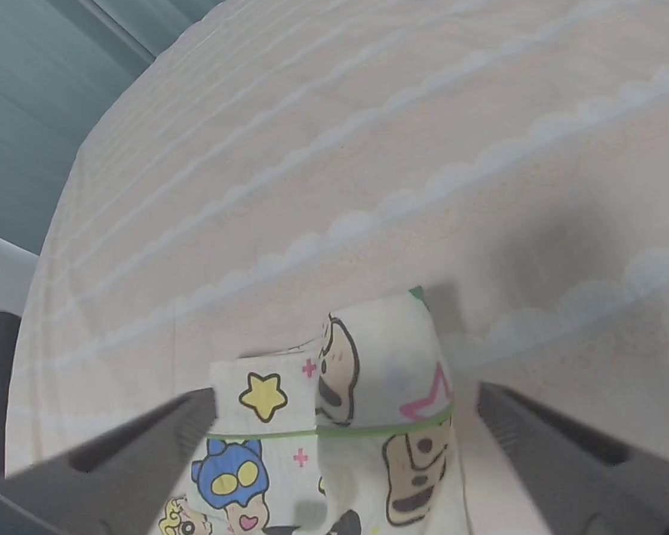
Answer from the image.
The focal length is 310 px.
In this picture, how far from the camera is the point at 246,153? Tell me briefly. 24.1 centimetres or so.
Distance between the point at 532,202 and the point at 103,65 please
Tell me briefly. My estimate is 148.1 centimetres.
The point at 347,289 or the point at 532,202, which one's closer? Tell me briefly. The point at 532,202 is closest.
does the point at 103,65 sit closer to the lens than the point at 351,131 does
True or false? False
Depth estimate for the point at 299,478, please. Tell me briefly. Its depth is about 11.2 centimetres.
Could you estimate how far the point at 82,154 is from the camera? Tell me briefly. The depth is 76.3 centimetres.
